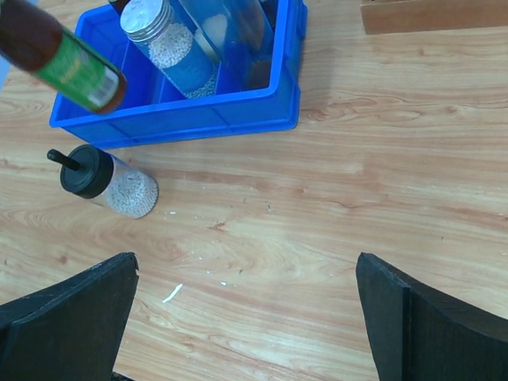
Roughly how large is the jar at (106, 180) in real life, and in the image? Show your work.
True span ≈ 14.6 cm
Opposite edges: (48, 154), (155, 202)
Apparent span = √((155 - 48)² + (202 - 154)²) = 117 px
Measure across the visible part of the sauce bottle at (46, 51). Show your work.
True span ≈ 4.9 cm
Opposite edges: (29, 73), (65, 28)
Apparent span = √((65 - 29)² + (73 - 28)²) = 58 px
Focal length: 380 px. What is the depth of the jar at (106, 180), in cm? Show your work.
Depth = focal length × true span / apparent span = 380 × 14.6 / 117 = 47.4 cm
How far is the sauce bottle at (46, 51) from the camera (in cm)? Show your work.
Depth = focal length × true span / apparent span = 380 × 4.9 / 58 = 32.1 cm
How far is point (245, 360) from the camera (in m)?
0.41
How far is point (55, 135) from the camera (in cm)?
65.9
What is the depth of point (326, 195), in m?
0.43
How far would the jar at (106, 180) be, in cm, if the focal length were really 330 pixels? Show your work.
Depth = focal length × true span / apparent span = 330 × 14.6 / 117 = 41.2 cm
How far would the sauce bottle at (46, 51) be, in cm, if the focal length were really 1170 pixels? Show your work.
Depth = focal length × true span / apparent span = 1170 × 4.9 / 58 = 98.8 cm
